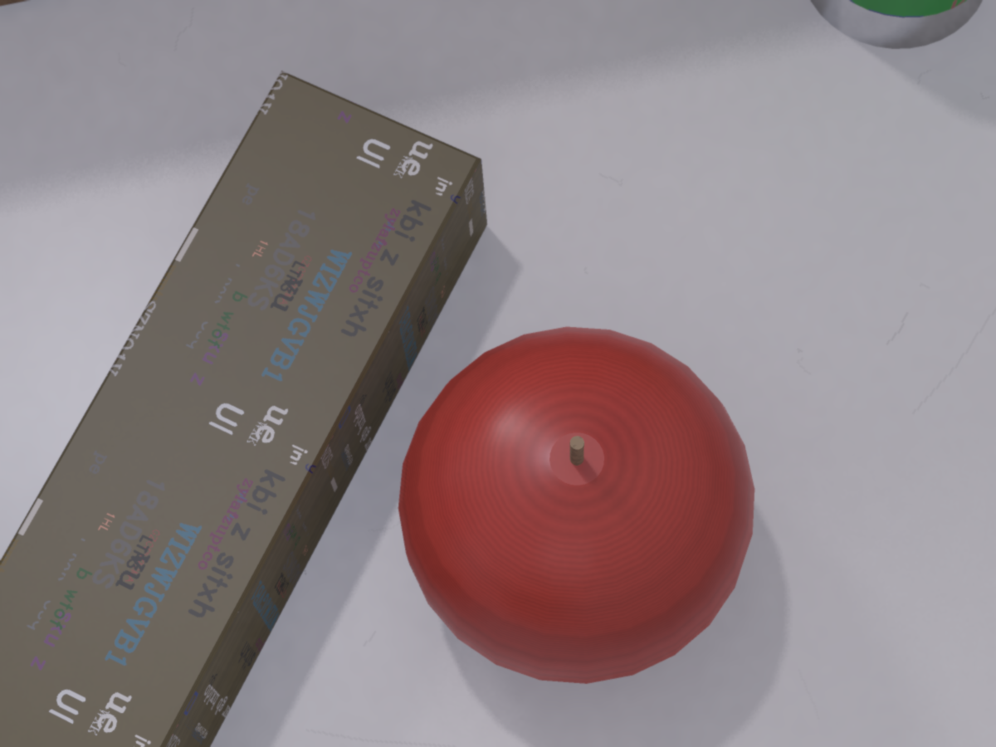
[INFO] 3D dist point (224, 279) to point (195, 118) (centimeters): 6.6
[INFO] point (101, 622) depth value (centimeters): 41.4
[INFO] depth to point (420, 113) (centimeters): 48.6
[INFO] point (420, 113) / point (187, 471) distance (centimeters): 10.8
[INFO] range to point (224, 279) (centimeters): 43.5
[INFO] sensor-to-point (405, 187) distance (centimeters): 44.0
